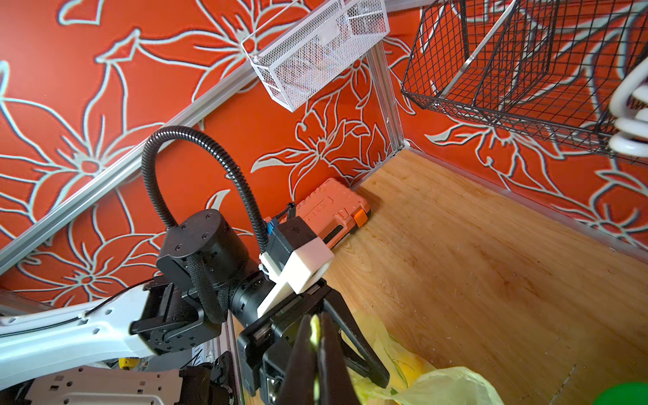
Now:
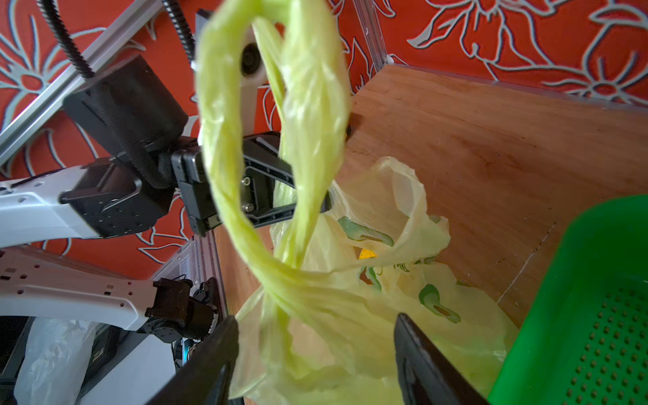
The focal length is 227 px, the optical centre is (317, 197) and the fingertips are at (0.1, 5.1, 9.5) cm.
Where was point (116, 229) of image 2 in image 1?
[172, 350]
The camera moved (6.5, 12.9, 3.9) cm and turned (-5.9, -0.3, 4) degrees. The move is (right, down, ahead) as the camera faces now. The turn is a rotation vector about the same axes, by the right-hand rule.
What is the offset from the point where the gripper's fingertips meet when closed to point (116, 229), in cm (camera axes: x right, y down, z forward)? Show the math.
Same point in image 1: (172, 350)
Lens distortion: small, but non-square pixels can throw off triangulation
Depth: about 24.4 cm
Right of the camera: about -21.6 cm
Down from the camera: about 3.2 cm
From the fingertips = (right, down, depth) - fingertips = (-21.6, 3.2, 24.4) - (0.1, 5.1, 9.5) = (-21.7, -1.9, 14.9) cm
Is that point where the fingertips would close? no
